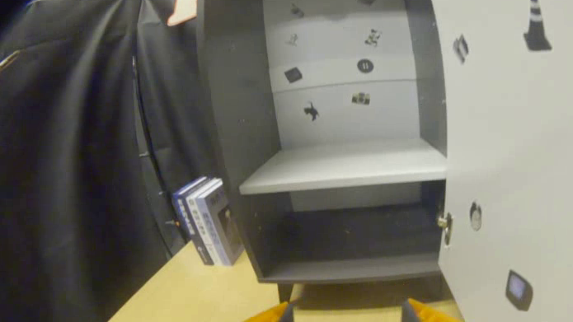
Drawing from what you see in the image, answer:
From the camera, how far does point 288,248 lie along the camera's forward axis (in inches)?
21.52

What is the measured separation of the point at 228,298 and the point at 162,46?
0.973 metres

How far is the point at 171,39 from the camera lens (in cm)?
83.4

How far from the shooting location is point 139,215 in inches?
37.66

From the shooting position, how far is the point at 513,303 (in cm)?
14.8

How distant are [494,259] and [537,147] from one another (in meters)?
0.150

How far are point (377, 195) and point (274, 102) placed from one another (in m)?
0.382

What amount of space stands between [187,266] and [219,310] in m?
0.271

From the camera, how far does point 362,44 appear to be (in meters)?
0.584

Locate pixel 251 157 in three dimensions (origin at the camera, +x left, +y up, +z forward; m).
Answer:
(0.066, 0.008, 0.509)

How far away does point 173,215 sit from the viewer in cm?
101.8

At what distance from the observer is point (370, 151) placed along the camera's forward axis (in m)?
0.533

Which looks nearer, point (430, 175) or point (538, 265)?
point (538, 265)

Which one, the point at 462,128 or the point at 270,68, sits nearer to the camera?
the point at 462,128

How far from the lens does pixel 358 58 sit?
0.596 meters

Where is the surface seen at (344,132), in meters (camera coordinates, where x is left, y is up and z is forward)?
(-0.138, 0.083, 0.652)

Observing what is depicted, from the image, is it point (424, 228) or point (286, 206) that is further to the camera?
point (286, 206)
